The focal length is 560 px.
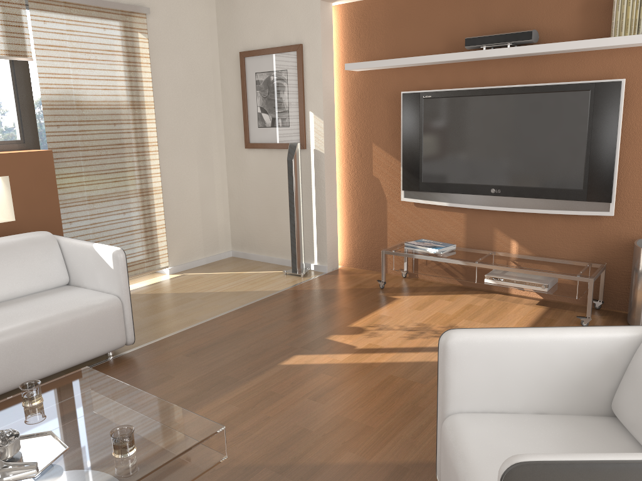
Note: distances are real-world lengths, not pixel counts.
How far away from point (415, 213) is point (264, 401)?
7.93 ft

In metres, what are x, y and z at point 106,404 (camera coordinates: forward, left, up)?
(2.17, 0.84, -0.64)

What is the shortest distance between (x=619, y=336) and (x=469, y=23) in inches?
117

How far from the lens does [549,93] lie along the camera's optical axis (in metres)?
3.78

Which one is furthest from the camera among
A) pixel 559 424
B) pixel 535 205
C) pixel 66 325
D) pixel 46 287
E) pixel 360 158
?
pixel 360 158

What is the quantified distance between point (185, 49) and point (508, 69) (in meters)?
2.81

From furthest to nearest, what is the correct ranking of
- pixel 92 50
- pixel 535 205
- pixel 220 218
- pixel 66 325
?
1. pixel 220 218
2. pixel 92 50
3. pixel 535 205
4. pixel 66 325

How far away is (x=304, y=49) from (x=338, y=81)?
404 millimetres

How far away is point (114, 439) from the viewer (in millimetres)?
1814

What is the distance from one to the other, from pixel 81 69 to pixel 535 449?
4.06m

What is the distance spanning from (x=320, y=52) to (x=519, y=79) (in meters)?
1.62

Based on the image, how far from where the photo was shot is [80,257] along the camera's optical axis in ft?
11.4

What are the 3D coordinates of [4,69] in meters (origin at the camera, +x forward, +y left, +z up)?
(4.05, 2.31, 1.25)

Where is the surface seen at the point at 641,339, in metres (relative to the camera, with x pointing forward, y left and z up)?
(1.82, -1.05, -0.32)

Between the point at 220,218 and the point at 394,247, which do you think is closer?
the point at 394,247

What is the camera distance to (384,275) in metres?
4.45

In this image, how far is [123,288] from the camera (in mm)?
3277

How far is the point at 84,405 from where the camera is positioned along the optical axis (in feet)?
7.13

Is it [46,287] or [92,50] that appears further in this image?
[92,50]

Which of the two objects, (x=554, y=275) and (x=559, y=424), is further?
(x=554, y=275)

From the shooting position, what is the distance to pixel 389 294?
4.38 meters

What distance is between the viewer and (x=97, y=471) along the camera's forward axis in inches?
69.2

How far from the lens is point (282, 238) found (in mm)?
5296
